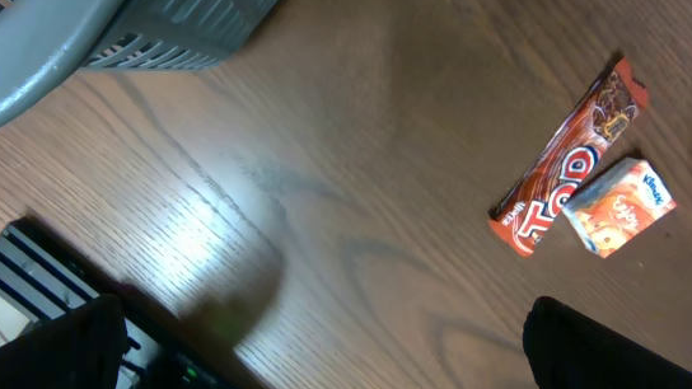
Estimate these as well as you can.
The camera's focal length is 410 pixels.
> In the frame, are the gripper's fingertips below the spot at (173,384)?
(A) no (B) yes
A
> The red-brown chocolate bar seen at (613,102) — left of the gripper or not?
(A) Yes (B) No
B
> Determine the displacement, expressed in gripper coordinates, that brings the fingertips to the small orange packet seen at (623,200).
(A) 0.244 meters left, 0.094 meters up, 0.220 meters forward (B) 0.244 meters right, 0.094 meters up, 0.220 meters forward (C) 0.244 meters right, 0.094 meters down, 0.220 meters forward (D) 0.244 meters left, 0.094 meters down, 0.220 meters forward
C
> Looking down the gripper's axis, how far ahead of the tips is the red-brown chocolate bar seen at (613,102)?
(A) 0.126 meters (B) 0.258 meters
B
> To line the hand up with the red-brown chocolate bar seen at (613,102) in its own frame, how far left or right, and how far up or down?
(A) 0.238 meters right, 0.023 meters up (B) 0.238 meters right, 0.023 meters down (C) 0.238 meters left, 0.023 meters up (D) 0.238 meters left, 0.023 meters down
B
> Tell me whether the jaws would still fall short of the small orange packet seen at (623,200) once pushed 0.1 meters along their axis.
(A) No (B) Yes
B
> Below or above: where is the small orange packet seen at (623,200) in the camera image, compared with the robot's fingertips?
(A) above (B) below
A
